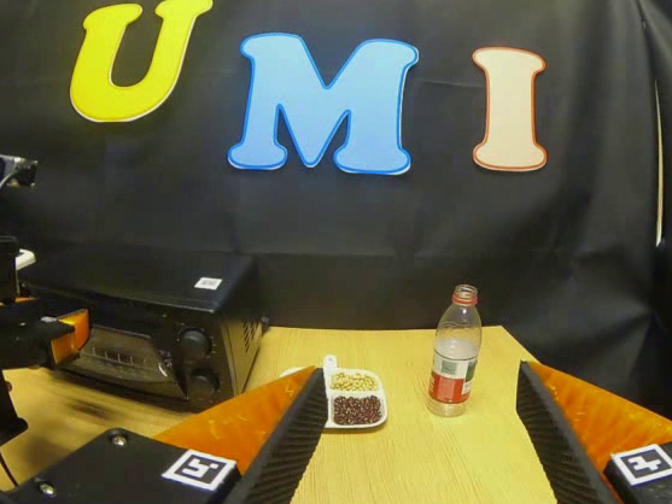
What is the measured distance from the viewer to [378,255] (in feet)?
2.365

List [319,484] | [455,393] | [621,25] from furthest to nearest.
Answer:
[621,25]
[455,393]
[319,484]

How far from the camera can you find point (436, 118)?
2.203ft

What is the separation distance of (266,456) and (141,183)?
0.724m

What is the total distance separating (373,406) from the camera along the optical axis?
1.624 feet

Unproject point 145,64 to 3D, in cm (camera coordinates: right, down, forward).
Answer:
(-41.6, -40.6, 63.8)

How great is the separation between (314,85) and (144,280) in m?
0.479

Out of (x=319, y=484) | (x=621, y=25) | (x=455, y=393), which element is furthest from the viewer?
(x=621, y=25)

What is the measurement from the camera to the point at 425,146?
0.682m

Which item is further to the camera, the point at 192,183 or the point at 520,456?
the point at 192,183

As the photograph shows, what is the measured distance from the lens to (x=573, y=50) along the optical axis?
63.0 centimetres

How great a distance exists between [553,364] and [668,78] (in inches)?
31.97

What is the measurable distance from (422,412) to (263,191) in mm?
495

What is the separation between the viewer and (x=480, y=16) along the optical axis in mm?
638

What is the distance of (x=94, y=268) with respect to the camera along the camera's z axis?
49.7 centimetres

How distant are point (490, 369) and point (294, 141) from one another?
0.568 m

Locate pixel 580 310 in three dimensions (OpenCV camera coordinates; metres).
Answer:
(0.522, 0.161, 0.715)

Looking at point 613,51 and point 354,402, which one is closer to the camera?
point 354,402

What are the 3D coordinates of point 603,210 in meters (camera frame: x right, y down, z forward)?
(0.559, -0.089, 0.670)

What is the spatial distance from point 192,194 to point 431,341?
54.9cm

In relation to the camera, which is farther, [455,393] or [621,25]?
[621,25]

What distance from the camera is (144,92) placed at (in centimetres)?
64.4

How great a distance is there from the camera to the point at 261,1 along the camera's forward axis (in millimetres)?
631
